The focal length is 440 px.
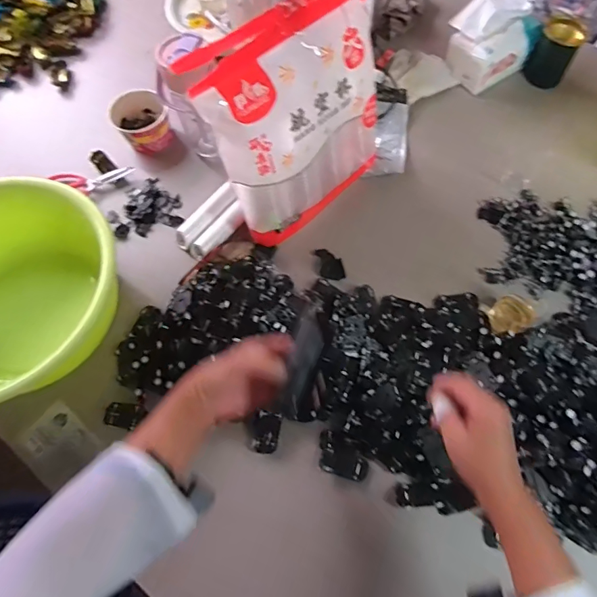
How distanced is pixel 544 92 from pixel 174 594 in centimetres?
102.6

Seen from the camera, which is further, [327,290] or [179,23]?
[179,23]

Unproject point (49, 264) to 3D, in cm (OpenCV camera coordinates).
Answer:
(-38.9, -5.4, 71.0)

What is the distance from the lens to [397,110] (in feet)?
2.620

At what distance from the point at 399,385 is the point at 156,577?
37.3 cm

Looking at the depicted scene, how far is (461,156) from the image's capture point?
0.745m

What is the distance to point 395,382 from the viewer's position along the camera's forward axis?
0.578m

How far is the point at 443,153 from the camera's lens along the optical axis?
0.755m

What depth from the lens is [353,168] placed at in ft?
2.375

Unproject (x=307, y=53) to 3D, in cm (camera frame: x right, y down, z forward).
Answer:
(1.1, -30.1, 52.7)

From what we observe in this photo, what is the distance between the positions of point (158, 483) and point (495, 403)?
327mm

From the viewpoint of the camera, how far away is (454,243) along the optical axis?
713 mm

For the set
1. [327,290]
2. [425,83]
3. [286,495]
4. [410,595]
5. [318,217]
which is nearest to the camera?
[410,595]

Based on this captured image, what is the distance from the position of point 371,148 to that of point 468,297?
0.983ft

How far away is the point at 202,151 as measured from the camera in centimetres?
80.1

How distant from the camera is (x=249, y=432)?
1.959ft

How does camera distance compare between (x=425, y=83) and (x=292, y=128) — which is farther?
(x=425, y=83)

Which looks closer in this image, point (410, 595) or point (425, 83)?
point (410, 595)

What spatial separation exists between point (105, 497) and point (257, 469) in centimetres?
23.3

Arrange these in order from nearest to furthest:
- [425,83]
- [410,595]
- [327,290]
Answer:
[410,595]
[327,290]
[425,83]

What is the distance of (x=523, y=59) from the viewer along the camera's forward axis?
79.9 cm

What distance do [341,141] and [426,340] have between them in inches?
12.84

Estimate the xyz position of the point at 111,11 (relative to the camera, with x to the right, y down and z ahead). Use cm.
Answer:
(-40.1, -62.0, 94.9)
